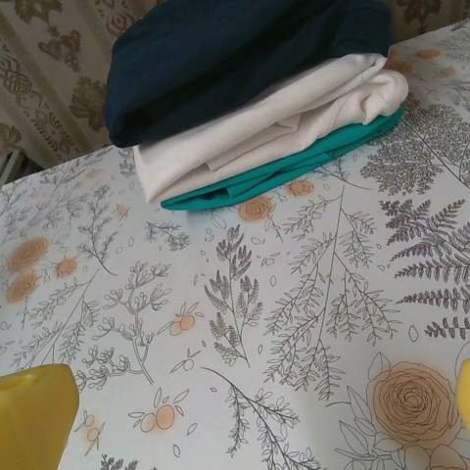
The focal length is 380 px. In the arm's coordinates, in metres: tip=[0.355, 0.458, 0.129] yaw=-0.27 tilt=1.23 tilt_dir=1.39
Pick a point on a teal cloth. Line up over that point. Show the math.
Teal cloth: at (279, 174)
Spot straight below the gripper: below the image
Offset right in the image ≈ -0.008 m
Offset up in the image ≈ 0.213 m
Image right, in the arm's axes = (cos(yaw), sin(yaw)) = (cos(-0.27), sin(-0.27)) = (0.964, -0.267)
Image up, in the arm's axes = (-sin(yaw), cos(yaw)) = (0.267, 0.964)
Move = offset right · image right + offset up · image up = -0.008 · (0.964, -0.267) + 0.213 · (0.267, 0.964) = (0.049, 0.207) m
Goal = tip + move = (0.355, 0.458) + (0.049, 0.207) = (0.404, 0.665) m
Distance to move = √(0.049² + 0.207²) = 0.213 m
Lined up already (within 0.02 m)? 0.213 ≥ 0.02, so no
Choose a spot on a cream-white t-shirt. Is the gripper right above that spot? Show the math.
Cream-white t-shirt: at (269, 122)
Spot straight below the gripper: below the image
Offset right in the image ≈ -0.006 m
Offset up in the image ≈ 0.212 m
Image right, in the arm's axes = (cos(yaw), sin(yaw)) = (cos(-0.27), sin(-0.27)) = (0.964, -0.267)
Image up, in the arm's axes = (-sin(yaw), cos(yaw)) = (0.267, 0.964)
Move = offset right · image right + offset up · image up = -0.006 · (0.964, -0.267) + 0.212 · (0.267, 0.964) = (0.051, 0.206) m
Goal = tip + move = (0.355, 0.458) + (0.051, 0.206) = (0.406, 0.664) m
Distance to move = √(0.051² + 0.206²) = 0.212 m
Lined up (within 0.02 m)? 0.212 ≥ 0.02, so no
